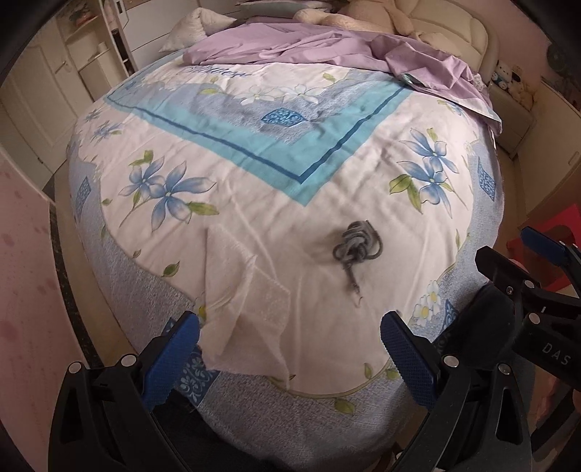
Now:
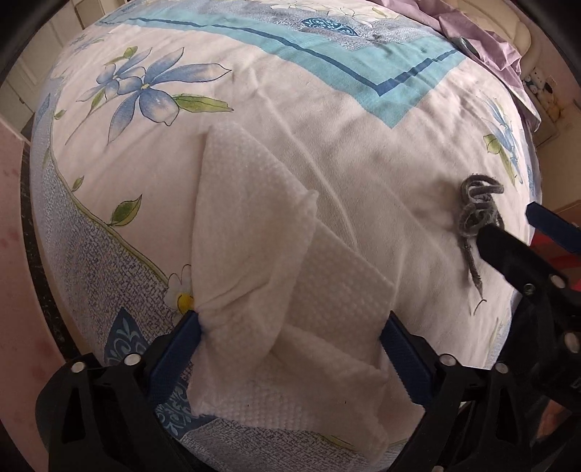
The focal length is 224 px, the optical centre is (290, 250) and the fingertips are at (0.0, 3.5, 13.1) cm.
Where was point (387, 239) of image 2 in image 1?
[292, 271]
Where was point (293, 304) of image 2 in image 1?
[245, 304]
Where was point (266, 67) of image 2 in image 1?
[235, 178]
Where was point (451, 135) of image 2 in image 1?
[352, 195]
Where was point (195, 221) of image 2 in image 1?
[206, 273]
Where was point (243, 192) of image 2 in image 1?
[225, 258]
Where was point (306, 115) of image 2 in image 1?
[256, 211]
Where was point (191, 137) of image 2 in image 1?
[200, 230]
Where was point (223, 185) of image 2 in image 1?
[216, 256]
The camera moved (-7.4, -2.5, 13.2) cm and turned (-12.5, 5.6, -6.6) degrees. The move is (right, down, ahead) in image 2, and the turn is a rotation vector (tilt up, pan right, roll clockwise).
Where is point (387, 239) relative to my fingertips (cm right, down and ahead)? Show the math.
In image 1: (292, 271)
Lens distortion: small
Corrected for the turn = (292, 271) rotated by (12.5, -5.6, 6.6) degrees = (270, 221)
Parallax in x = 270 - 387 = -117 px
Pixels from centre = 270 - 290 = -20 px
Depth = (focal length * move right - pixels from centre * move ahead) / parallax = (224 * (-7.4) - (-20) * 13.2) / (-117) = (-1657.6 - (-264)) / (-117) = -1393.6 / (-117) = 11.9 cm
Right of the camera ≈ 5.6 cm
Down from the camera ≈ -0.7 cm
Offset = (right, down, depth) - fingertips = (5.6, -0.7, 11.9) - (0.0, 3.5, 13.1) = (5.6, -4.2, -1.2) cm
Is that point where the fingertips would close? no
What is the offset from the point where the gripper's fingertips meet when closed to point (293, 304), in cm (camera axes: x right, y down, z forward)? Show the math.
In image 1: (245, 304)
Lens distortion: small
Corrected for the turn = (245, 304) rotated by (12.5, -5.6, 6.6) degrees = (220, 248)
Parallax in x = 220 - 293 = -73 px
Pixels from centre = 220 - 290 = -70 px
Depth = (focal length * move right - pixels from centre * move ahead) / parallax = (224 * (-7.4) - (-70) * 13.2) / (-73) = (-1657.6 - (-924)) / (-73) = -733.6 / (-73) = 10.0 cm
Right of the camera = (x - centre x) * depth / focal length = (293 - 290) * 10.0 / 224 = 0.1 cm
Down from the camera = (y - centre y) * depth / focal length = (304 - 250) * 10.0 / 224 = 2.4 cm
Offset = (right, down, depth) - fingertips = (0.1, 2.4, 10.0) - (0.0, 3.5, 13.1) = (0.1, -1.1, -3.1) cm
Is that point where the fingertips would close? maybe
